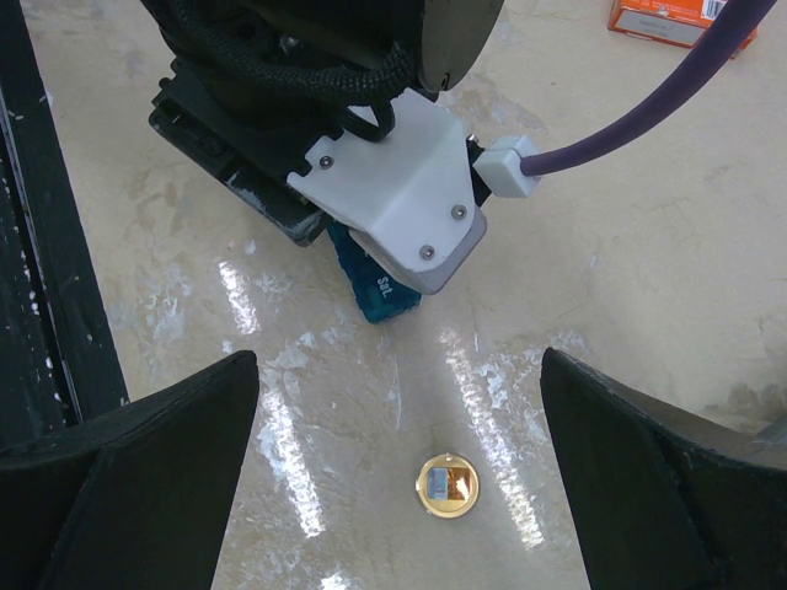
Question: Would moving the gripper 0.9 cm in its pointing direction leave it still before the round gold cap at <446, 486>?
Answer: Yes

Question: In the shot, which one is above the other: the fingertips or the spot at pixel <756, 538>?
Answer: The fingertips

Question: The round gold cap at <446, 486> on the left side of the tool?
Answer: No

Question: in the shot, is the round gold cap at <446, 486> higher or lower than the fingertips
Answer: Lower

